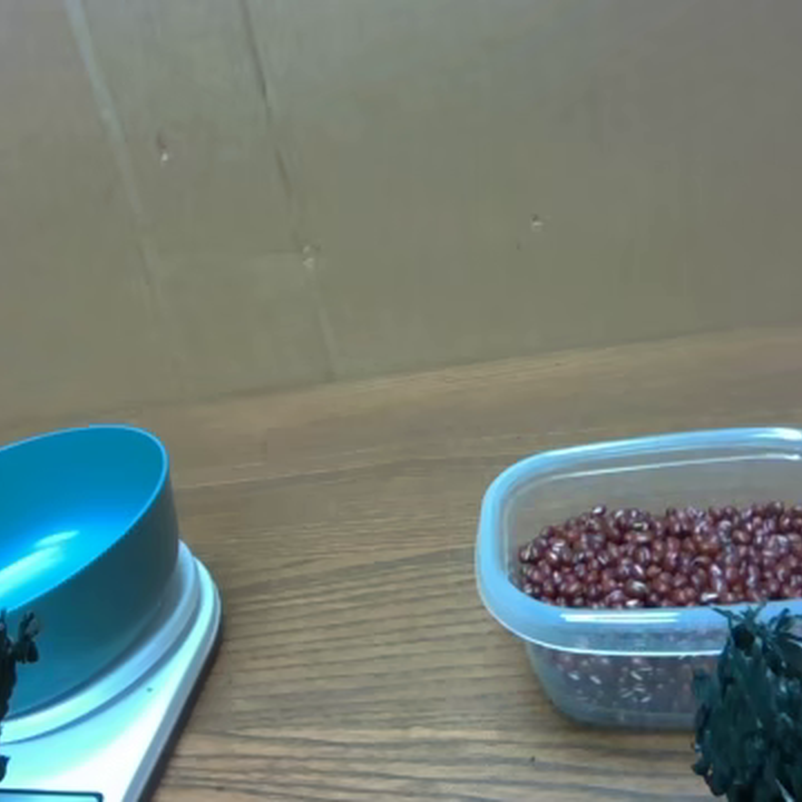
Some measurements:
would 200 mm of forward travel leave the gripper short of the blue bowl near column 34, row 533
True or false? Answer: True
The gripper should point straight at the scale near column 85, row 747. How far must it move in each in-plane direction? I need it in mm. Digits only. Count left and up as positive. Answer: [+121, -190]
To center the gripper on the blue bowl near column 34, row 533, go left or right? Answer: left
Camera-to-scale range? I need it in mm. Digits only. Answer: 304
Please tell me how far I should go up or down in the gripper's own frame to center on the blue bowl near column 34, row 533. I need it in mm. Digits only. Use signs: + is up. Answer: -170
